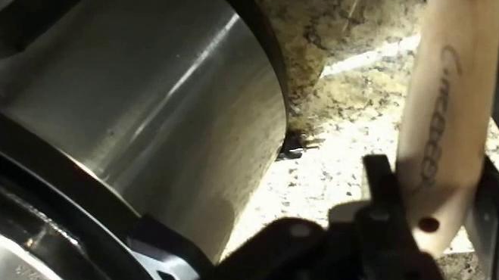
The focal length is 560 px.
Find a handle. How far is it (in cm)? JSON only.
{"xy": [446, 117], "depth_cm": 14.5}
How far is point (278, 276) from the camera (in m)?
0.107
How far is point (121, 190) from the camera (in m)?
0.251
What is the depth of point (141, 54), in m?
0.279
